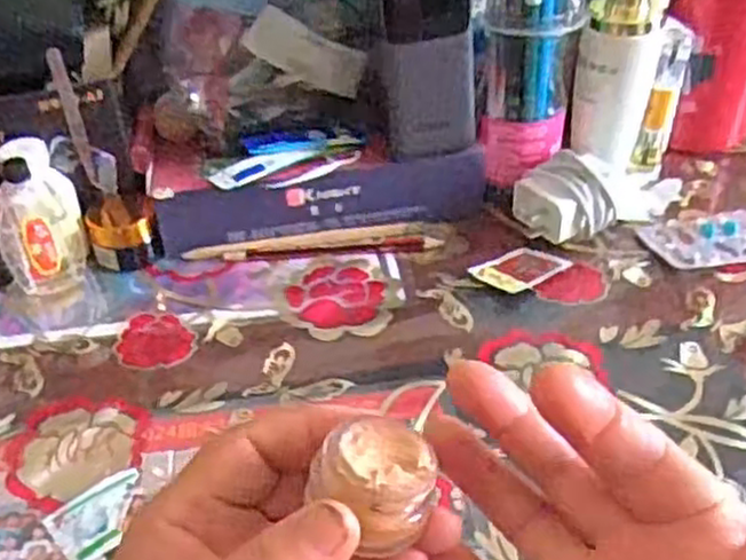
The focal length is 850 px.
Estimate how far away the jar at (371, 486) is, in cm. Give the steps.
Edge pixels: (371, 415), (371, 558)
Physical size ~ 3.9 cm
Apparent size = 558 - 415 = 143 px
Distance = focal length * physical size / apparent size = 850 * 3.9 / 143 = 23.2 cm
